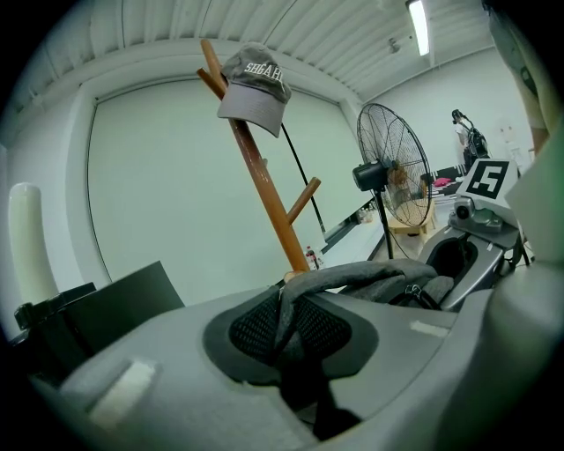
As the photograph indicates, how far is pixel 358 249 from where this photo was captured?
1.331 metres

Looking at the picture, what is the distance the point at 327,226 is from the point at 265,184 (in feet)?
4.124

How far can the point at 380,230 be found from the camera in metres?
1.662

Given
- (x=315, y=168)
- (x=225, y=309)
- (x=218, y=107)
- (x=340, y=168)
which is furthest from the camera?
(x=340, y=168)

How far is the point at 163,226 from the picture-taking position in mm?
652

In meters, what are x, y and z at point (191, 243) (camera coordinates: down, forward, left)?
(0.137, 0.732, 0.580)

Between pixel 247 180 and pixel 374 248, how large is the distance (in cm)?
166.7

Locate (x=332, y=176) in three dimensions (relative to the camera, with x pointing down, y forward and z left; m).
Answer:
(-0.557, 1.525, -0.597)

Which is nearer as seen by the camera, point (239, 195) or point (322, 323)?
point (322, 323)

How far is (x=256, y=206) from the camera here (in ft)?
3.254

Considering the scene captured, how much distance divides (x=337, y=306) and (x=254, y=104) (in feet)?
0.889

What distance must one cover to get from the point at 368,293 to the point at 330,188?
1538 mm

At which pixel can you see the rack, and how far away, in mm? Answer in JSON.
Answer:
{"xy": [263, 189], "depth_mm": 228}

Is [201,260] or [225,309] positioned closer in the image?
[225,309]

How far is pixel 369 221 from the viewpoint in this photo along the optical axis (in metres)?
1.776

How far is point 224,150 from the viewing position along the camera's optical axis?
0.903 meters

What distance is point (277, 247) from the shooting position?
103.4 cm

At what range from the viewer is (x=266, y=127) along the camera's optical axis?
18.6cm

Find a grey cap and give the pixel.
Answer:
(255, 84)
